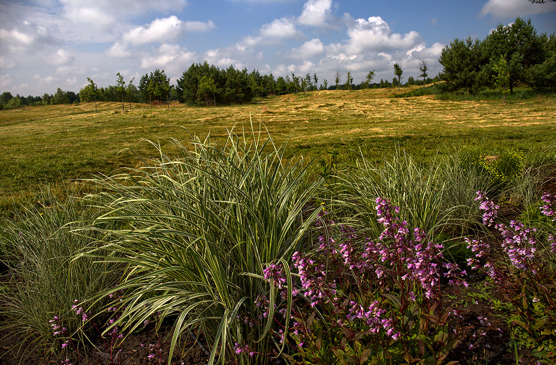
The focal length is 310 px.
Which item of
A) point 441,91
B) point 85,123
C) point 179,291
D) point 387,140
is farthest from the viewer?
point 441,91

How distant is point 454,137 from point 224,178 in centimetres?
828

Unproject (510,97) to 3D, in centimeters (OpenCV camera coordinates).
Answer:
(1786, -653, 2384)

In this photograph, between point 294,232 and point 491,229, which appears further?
point 491,229

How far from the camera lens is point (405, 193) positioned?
2.04 m

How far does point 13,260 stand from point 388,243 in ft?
8.93

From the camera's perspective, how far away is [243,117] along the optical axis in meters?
15.9

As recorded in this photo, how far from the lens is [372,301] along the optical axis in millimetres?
1342

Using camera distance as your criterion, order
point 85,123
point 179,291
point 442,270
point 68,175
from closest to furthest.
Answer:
point 179,291 → point 442,270 → point 68,175 → point 85,123

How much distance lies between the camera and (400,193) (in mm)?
2131

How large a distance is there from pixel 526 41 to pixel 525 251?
31838 millimetres

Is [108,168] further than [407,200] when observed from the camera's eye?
Yes

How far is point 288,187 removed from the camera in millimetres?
1655

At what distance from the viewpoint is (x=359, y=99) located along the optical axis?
32062 mm

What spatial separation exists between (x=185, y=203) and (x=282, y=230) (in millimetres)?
496

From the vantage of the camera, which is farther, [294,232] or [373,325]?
[294,232]

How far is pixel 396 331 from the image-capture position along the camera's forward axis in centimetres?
113

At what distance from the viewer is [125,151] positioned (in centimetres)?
834

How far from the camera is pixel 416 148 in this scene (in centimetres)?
675

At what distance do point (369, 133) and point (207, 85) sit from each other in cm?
2312

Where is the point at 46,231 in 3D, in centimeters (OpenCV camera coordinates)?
(-143, 31, 192)

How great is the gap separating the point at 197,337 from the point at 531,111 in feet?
62.7

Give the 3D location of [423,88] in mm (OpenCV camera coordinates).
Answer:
(15697, -10166, 33406)
